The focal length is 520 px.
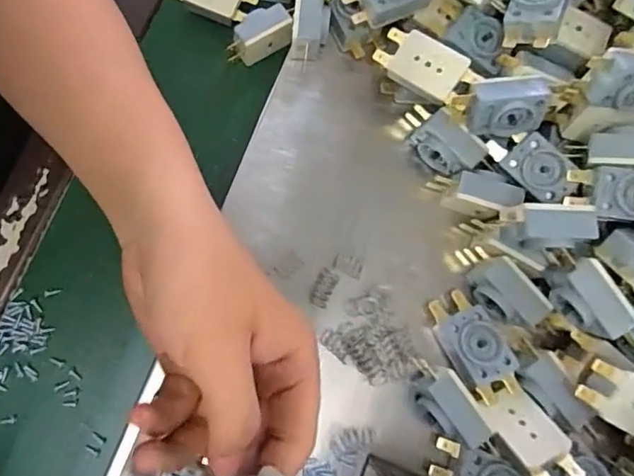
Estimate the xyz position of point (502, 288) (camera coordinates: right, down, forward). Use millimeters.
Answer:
(98, 25, 310)

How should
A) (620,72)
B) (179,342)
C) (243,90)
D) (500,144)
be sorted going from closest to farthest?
(179,342) → (620,72) → (500,144) → (243,90)

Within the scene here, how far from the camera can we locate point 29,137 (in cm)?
30.6

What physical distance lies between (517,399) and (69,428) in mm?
254

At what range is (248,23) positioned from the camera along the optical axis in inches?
12.85

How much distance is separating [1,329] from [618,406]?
0.34m

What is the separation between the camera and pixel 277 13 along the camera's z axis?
327mm

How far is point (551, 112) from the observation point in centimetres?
32.0

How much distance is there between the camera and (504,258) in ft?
1.02

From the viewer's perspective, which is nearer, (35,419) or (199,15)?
(35,419)

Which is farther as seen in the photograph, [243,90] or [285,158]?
[243,90]

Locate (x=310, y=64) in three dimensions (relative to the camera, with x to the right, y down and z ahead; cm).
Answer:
(-0.5, -11.4, 33.0)

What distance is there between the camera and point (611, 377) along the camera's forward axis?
288mm

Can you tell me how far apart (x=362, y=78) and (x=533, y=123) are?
4.01 inches

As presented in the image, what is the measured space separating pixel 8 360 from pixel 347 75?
0.28m

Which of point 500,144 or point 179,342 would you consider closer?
point 179,342

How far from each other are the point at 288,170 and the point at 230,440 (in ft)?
0.54

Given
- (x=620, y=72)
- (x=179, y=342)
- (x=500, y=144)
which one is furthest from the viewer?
(x=500, y=144)

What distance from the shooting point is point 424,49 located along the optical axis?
0.30m

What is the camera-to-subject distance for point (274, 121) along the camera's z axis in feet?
1.04

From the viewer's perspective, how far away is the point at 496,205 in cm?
31.0

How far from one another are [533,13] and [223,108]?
0.20 m

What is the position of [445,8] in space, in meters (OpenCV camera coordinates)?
(0.076, -0.141, 0.318)
